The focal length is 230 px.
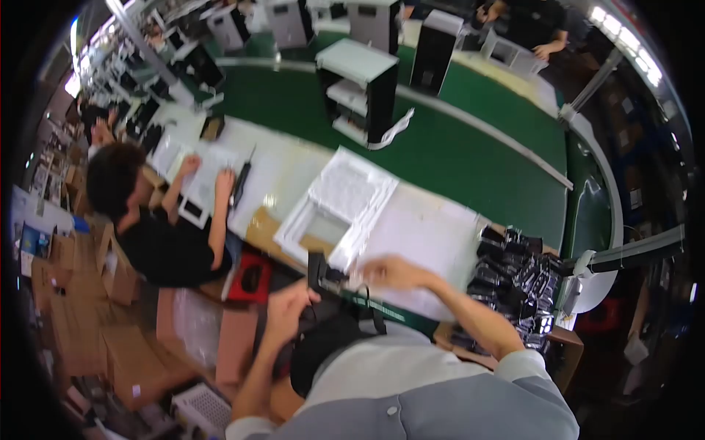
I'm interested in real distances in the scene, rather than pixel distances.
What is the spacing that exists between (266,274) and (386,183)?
1067 mm

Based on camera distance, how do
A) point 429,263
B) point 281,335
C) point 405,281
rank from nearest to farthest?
1. point 281,335
2. point 405,281
3. point 429,263

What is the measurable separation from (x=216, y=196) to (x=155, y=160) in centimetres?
76.0

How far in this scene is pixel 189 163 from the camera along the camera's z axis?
2.777ft

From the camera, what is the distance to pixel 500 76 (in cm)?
91.7

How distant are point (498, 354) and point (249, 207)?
89.0cm

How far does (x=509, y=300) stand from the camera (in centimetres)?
58.7

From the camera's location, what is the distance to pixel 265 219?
0.731 m

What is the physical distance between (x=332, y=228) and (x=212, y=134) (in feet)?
2.501

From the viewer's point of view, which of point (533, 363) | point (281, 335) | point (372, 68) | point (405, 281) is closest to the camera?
point (533, 363)

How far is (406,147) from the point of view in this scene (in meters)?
0.862

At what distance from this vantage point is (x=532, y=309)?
0.573 meters

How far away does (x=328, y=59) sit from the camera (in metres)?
0.504

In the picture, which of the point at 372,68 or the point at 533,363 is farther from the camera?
the point at 372,68

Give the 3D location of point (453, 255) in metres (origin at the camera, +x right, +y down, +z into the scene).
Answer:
(0.317, 0.106, 0.702)

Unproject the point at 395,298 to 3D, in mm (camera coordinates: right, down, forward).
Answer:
(118, 237, 685)

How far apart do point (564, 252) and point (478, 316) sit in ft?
2.532

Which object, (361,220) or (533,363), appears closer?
(533,363)

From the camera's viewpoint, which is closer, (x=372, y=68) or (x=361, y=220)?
(x=372, y=68)

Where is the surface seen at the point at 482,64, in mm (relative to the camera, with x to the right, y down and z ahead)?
(723, -927, 919)

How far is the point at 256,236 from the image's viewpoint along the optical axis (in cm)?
72.7

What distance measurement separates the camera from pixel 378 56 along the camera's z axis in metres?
0.480

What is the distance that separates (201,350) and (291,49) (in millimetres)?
1995
